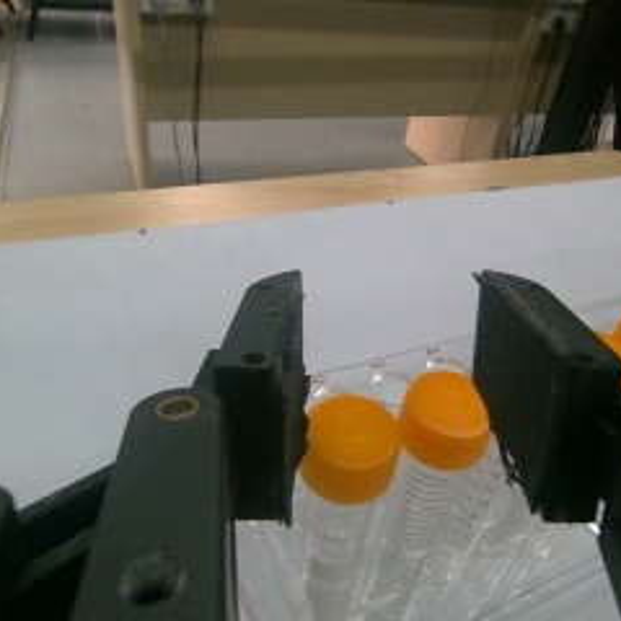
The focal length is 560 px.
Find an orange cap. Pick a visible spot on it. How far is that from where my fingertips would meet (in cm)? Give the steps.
Where the fingertips would meet: at (383, 320), depth ~ 11.2 cm
Orange cap: at (348, 469), depth ~ 11.0 cm
Ahead = object depth - fingertip depth = 11.0 - 11.2 = -0.2 cm
Right of the fingertips ~ -0.7 cm
Down from the fingertips ~ 2.9 cm
Straight-line distance = sqrt(ahead**2 + right**2 + down**2) = sqrt((-0.2)**2 + (-0.7)**2 + 2.9**2) = 3.0 cm
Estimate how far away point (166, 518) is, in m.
0.054
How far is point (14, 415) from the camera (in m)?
0.256
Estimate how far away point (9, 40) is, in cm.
315.0
